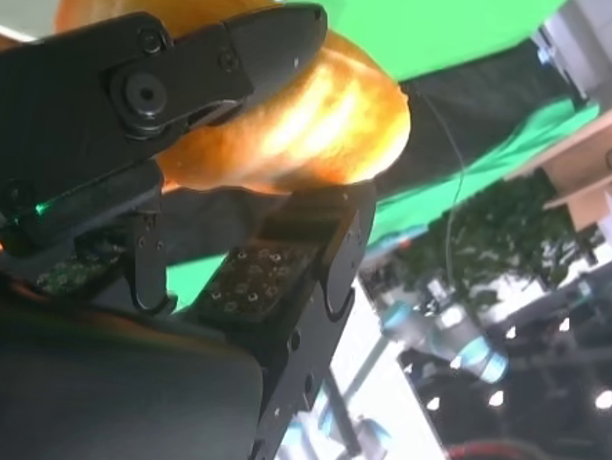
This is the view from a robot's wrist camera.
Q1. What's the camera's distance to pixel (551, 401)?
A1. Looks like 5.352 metres.

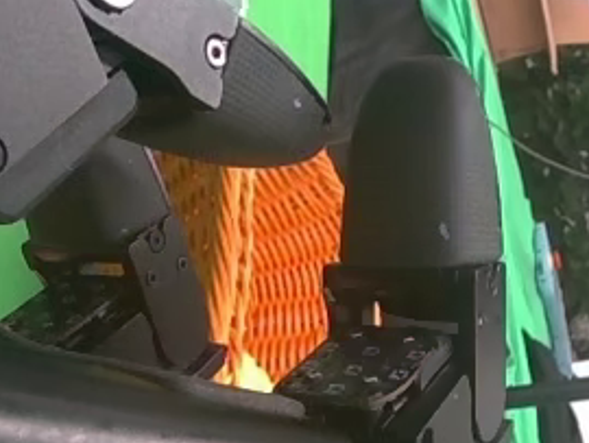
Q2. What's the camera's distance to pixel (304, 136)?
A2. Looks like 0.154 metres.

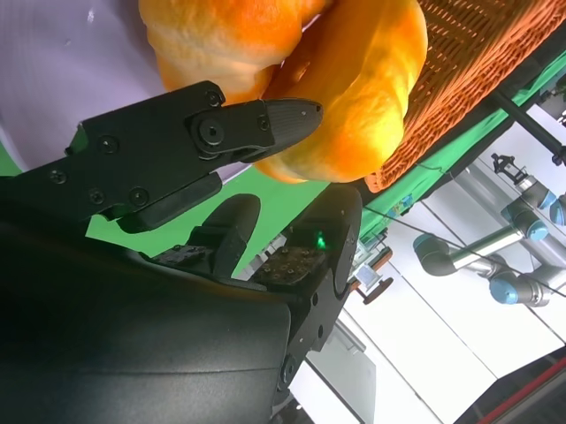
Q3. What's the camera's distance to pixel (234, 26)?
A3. Looks like 0.107 metres.

